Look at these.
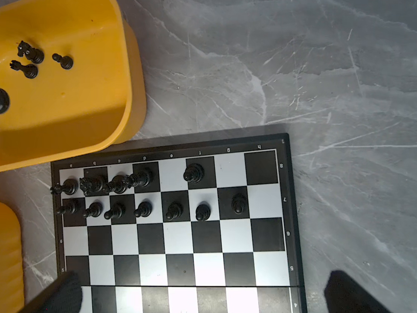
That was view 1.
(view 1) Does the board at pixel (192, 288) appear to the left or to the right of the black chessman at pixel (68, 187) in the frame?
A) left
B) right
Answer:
B)
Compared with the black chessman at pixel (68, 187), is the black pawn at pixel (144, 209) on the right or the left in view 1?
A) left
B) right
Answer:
B)
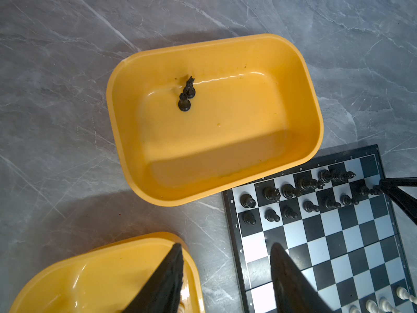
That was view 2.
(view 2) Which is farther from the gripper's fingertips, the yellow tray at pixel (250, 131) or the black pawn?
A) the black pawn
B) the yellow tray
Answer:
B)
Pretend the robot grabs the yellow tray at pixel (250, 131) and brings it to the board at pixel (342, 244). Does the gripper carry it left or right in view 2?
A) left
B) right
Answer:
B)
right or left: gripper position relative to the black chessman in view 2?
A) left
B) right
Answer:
A)
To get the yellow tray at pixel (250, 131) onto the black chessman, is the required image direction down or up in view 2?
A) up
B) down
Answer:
B)
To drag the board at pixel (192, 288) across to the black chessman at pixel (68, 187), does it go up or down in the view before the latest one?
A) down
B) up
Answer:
B)
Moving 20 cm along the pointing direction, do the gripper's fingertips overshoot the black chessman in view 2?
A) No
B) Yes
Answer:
B)
